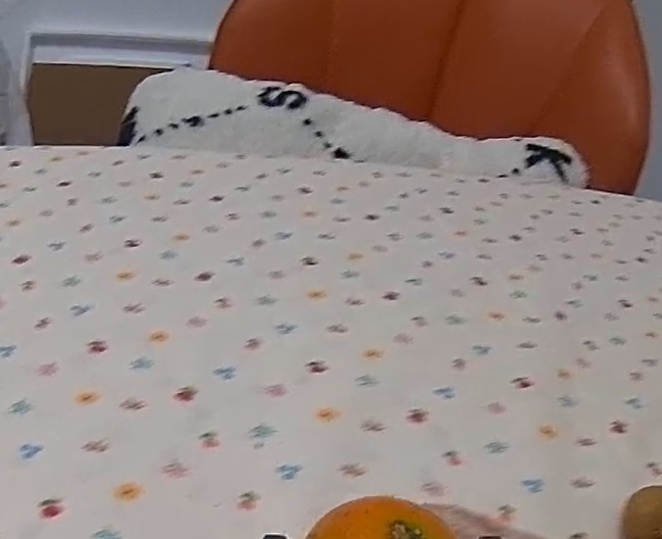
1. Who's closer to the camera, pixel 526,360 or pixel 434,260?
It's pixel 526,360.
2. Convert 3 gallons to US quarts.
12 quarts
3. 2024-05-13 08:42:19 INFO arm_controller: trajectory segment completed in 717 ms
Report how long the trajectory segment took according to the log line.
The trajectory segment took 717 ms.
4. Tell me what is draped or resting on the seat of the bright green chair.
The chair is orange-brown, not green; a fluffy white item with black markings is there.
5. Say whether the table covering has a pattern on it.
Yes, it does.
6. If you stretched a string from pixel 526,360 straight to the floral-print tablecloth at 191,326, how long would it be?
Looks like 0.148m.
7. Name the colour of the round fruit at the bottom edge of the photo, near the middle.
The fruit is orange.
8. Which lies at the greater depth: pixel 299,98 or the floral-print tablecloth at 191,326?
Pixel 299,98 is farther.
